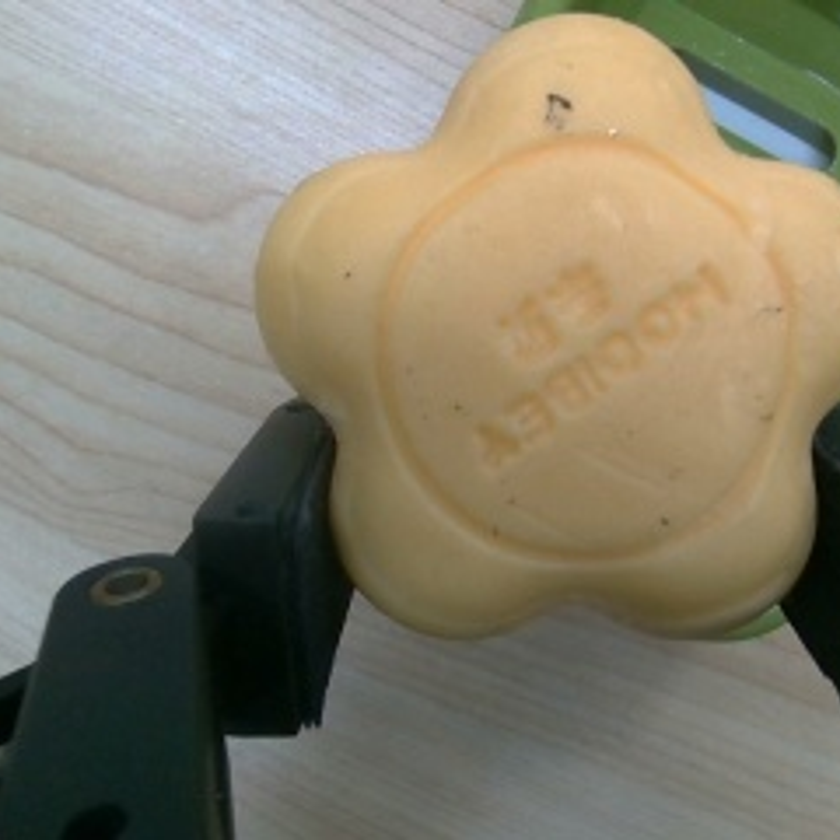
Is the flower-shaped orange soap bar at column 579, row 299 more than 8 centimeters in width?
no
